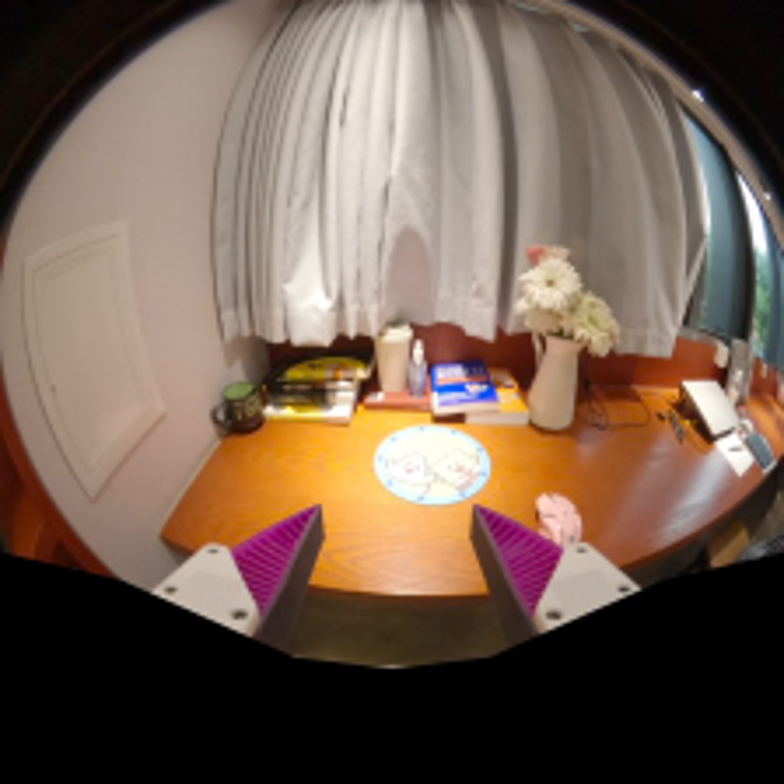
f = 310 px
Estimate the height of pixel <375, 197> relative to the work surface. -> 47.2 cm
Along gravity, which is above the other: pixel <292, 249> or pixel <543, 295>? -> pixel <292, 249>
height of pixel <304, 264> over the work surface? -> 34.7 cm
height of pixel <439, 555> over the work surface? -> 0.0 cm
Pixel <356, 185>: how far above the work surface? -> 50.0 cm
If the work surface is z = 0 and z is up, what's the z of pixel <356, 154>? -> 56.7 cm
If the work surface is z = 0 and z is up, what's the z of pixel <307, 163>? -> 56.3 cm
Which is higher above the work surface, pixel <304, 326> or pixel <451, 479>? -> pixel <304, 326>
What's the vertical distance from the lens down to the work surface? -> 40.2 cm
